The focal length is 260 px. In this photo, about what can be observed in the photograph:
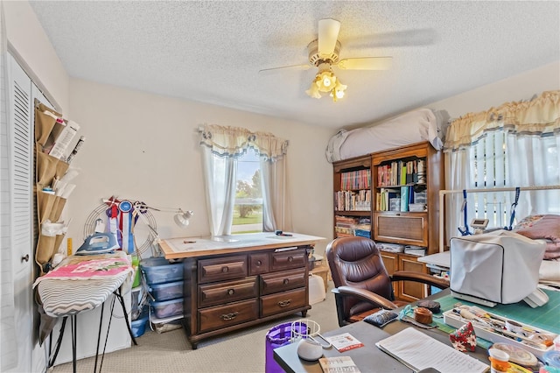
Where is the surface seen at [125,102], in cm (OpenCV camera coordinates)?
(-160, -87, 265)

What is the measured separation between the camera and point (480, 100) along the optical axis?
8.61ft

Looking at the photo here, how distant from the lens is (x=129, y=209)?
8.52 ft

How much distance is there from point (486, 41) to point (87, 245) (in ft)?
11.1

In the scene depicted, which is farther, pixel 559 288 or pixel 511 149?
pixel 511 149

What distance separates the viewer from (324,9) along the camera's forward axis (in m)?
1.51

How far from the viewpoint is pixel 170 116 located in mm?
2877

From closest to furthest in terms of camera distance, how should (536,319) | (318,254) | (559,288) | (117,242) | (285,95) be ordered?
(536,319)
(559,288)
(117,242)
(285,95)
(318,254)

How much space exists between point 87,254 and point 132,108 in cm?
151

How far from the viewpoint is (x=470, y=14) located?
1.56 meters

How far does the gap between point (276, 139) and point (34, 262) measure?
2.60 meters

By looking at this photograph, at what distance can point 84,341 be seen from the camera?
1992 millimetres

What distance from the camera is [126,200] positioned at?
8.54ft

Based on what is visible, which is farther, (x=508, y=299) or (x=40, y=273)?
(x=40, y=273)

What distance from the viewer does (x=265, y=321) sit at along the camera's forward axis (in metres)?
2.47

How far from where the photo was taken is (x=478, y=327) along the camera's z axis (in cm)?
101

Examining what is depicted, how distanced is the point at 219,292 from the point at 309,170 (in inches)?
86.8

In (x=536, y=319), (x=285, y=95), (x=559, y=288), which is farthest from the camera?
(x=285, y=95)

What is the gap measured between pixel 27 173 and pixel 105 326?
1.33 meters

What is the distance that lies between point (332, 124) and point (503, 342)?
3342 millimetres

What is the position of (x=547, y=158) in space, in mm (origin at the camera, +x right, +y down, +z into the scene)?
(2284, -235, 2193)

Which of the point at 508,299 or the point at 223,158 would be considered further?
the point at 223,158

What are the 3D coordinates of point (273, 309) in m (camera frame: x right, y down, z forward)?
(-0.06, 1.18, 2.47)
